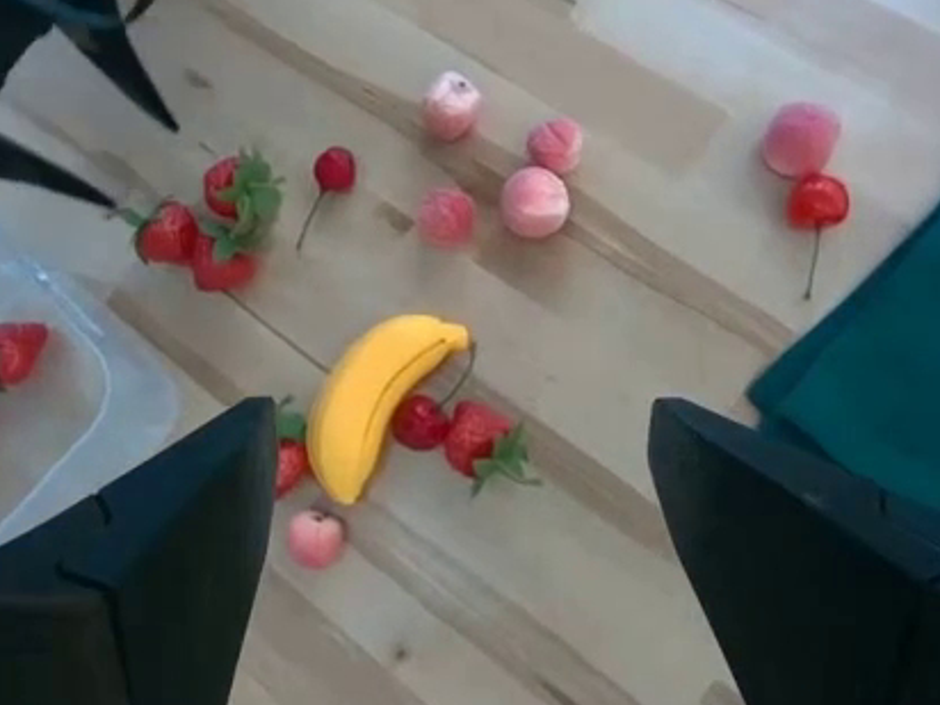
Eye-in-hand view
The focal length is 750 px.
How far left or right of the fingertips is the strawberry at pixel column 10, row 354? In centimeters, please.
Left 22.0 centimeters.
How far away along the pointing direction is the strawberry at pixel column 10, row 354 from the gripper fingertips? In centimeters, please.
25.0 centimeters.
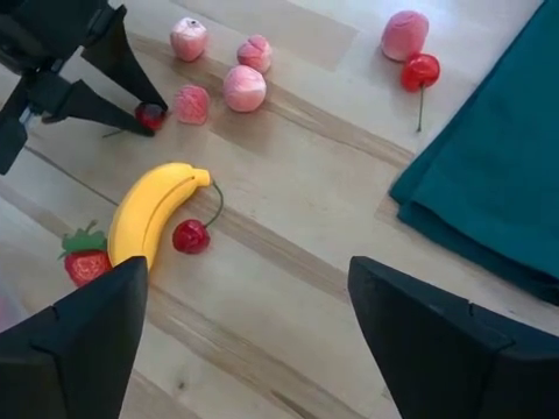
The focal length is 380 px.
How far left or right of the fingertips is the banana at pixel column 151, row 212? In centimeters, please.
Left 6.0 centimeters.
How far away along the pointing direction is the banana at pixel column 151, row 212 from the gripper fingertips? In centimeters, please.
14.3 centimeters.
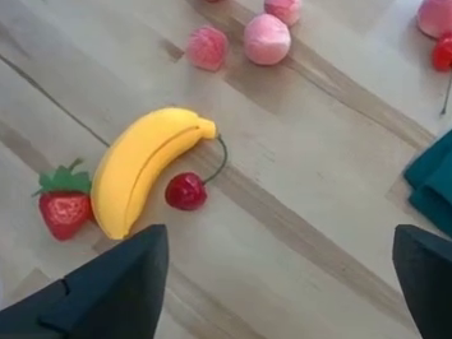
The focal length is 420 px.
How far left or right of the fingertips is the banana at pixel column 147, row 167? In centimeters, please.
Left 7.6 centimeters.
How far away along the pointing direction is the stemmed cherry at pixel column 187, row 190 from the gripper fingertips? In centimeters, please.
14.1 centimeters.
